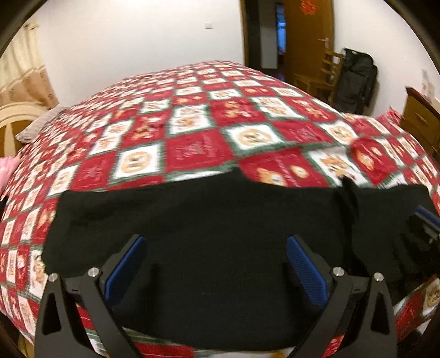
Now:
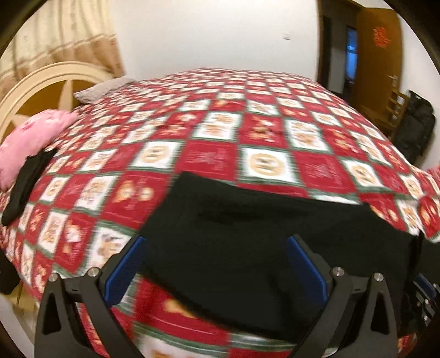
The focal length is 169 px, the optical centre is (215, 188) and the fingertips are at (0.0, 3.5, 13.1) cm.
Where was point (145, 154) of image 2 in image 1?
[56, 182]
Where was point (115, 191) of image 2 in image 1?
[38, 220]
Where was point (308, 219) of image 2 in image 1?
[152, 205]
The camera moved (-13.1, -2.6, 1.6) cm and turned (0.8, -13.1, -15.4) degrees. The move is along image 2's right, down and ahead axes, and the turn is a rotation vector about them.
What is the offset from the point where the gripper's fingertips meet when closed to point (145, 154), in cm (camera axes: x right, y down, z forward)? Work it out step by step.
Same point in image 1: (56, 182)
Lens distortion: too large to triangulate
Estimated depth ≈ 29.0 cm
Right of the camera ≈ -12.9 cm
Down from the camera ≈ -6.3 cm
Offset = (right, down, depth) - fingertips = (-12.9, -6.3, 29.0) - (0.0, 3.5, 13.1) = (-12.9, -9.8, 15.9) cm
Between the fingers? no
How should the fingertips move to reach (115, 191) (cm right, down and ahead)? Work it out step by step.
Same point in image 1: (38, 220)
Lens distortion: too large to triangulate
Estimated depth ≈ 22.6 cm
Right of the camera ≈ -15.3 cm
Down from the camera ≈ 0.6 cm
Offset = (right, down, depth) - fingertips = (-15.3, 0.6, 22.6) - (0.0, 3.5, 13.1) = (-15.3, -2.9, 9.5) cm
Between the fingers? no
